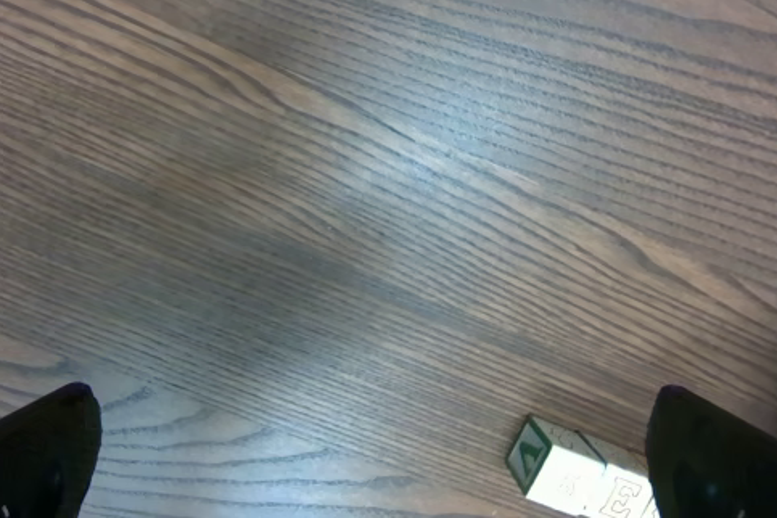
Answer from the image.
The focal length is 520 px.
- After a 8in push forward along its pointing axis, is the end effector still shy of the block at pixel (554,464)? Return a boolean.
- False
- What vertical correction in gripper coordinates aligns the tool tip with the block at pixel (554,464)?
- Down by 5.3in
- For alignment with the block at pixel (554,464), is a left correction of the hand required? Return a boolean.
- False
